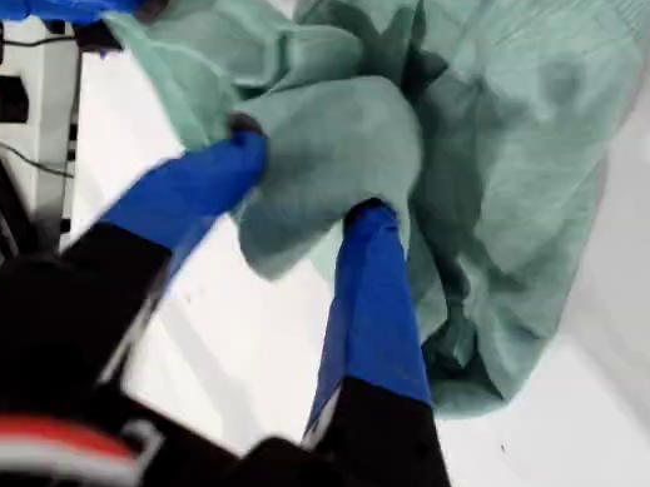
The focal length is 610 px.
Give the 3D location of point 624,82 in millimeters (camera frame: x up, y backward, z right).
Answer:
(49, -185, 90)

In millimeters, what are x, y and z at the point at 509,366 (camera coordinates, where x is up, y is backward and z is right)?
(-47, -230, 70)

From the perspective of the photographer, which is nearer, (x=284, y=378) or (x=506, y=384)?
(x=506, y=384)

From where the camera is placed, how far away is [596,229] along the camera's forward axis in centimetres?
21.5

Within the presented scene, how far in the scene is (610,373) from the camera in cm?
21.6

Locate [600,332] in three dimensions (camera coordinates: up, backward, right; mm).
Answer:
(-32, -218, 99)

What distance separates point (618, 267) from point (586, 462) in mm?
75

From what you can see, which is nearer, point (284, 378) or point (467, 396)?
point (467, 396)

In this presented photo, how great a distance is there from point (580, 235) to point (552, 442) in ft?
0.273

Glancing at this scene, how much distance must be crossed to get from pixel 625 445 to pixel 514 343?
51 millimetres

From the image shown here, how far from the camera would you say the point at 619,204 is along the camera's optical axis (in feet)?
0.680

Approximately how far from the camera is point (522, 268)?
22.3cm

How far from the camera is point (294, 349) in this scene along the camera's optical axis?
0.367 meters

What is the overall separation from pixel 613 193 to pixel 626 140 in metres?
0.018

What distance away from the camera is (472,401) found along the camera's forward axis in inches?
9.38

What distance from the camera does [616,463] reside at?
215mm

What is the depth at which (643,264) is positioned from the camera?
204mm

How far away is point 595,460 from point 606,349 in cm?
4.2

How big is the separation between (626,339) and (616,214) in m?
0.044

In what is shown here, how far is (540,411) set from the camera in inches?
9.40
